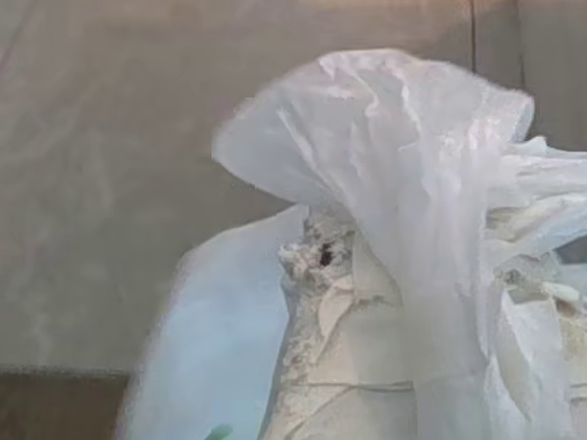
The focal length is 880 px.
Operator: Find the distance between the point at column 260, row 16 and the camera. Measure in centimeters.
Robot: Depth: 123.0 cm.
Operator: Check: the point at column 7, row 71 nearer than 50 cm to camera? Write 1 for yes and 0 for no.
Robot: 0
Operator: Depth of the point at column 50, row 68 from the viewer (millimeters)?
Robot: Looks like 1182 mm.
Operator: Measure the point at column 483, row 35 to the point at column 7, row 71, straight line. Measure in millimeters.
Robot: Best guess: 640 mm.
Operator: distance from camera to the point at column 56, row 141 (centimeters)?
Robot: 109.0 cm from the camera.
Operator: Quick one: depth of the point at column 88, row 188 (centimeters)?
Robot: That's 103.5 cm.
